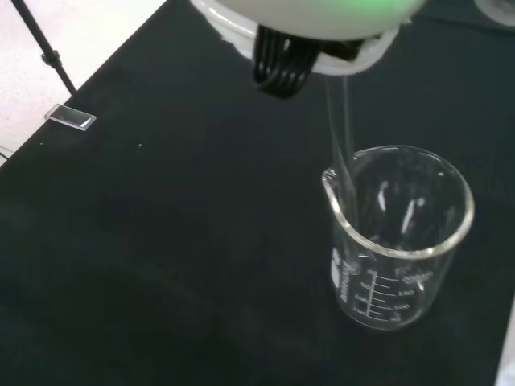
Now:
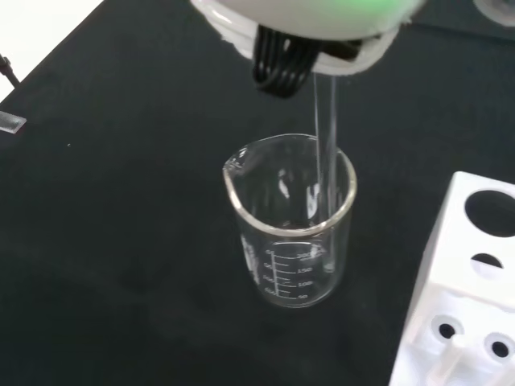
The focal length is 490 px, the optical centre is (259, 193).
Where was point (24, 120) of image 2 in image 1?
[94, 117]
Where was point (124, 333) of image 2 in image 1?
[201, 345]
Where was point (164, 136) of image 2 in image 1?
[235, 139]
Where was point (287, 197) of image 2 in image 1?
[384, 210]
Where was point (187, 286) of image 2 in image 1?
[265, 299]
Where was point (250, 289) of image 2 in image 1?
[334, 307]
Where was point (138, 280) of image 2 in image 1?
[213, 289]
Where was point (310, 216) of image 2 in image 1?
[403, 232]
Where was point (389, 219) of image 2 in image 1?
[482, 237]
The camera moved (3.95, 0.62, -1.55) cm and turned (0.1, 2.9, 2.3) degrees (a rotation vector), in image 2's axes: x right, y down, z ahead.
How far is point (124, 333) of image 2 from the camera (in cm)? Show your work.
In image 1: (201, 345)
Lens distortion: small
With the camera's turn undone = (201, 345) rotated by (-0.1, -2.9, -2.3) degrees = (182, 350)
Parallax in x = 182 - 124 = 58 px
Pixels from centre = 182 - 259 = -77 px
Depth = (focal length * move right - pixels from centre * move ahead) / parallax = (490 * 3.95 - (-77) * (-1.55)) / 58 = (1935.5 - 119.35) / 58 = 1816.15 / 58 = 31.3 cm
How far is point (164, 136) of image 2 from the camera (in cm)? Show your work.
In image 1: (235, 139)
Lens distortion: small
With the camera's turn undone = (235, 139) rotated by (-0.1, -2.9, -2.3) degrees = (208, 141)
Parallax in x = 208 - 164 = 44 px
Pixels from centre = 208 - 259 = -51 px
Depth = (focal length * move right - pixels from centre * move ahead) / parallax = (490 * 3.95 - (-51) * (-1.55)) / 44 = (1935.5 - 79.05) / 44 = 1856.45 / 44 = 42.2 cm
